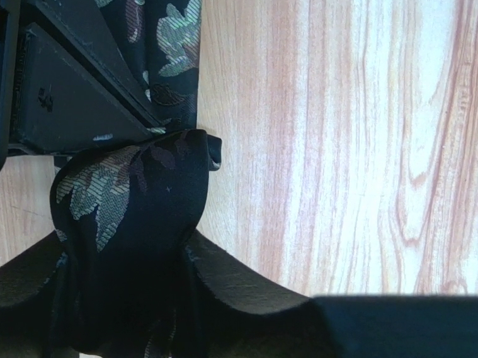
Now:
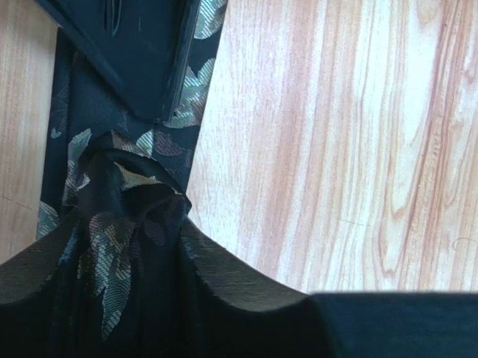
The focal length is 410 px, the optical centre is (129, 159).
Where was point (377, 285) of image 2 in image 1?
[398, 255]
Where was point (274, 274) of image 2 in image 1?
[279, 254]
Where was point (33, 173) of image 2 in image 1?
[32, 183]
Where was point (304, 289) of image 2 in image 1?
[314, 267]
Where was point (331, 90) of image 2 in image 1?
[325, 56]
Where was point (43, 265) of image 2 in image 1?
on the gripper
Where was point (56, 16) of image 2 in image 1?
moved
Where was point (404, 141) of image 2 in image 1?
[421, 99]
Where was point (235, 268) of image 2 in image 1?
on the gripper
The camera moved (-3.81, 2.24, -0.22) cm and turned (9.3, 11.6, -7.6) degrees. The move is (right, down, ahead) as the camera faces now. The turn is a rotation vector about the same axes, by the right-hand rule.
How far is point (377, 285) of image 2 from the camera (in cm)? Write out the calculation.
In image 1: (398, 255)
Lens distortion: small
Corrected for the turn = (398, 255) rotated by (-9.3, -11.6, 7.6) degrees = (285, 343)
Parallax in x = 285 - 377 = -92 px
Pixels from centre = 285 - 129 = 156 px
Depth = (focal length × move right - pixels from centre × move ahead) / parallax = (410 × (-3.81) - 156 × (-0.22)) / (-92) = (-1562.1 - (-34.32)) / (-92) = -1527.78 / (-92) = 16.6 cm
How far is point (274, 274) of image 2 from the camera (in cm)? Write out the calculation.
In image 1: (279, 254)
Lens distortion: small
Corrected for the turn = (279, 254) rotated by (-9.3, -11.6, 7.6) degrees = (178, 335)
Parallax in x = 178 - 274 = -96 px
Pixels from centre = 178 - 129 = 49 px
Depth = (focal length × move right - pixels from centre × move ahead) / parallax = (410 × (-3.81) - 49 × (-0.22)) / (-96) = (-1562.1 - (-10.78)) / (-96) = -1551.32 / (-96) = 16.2 cm
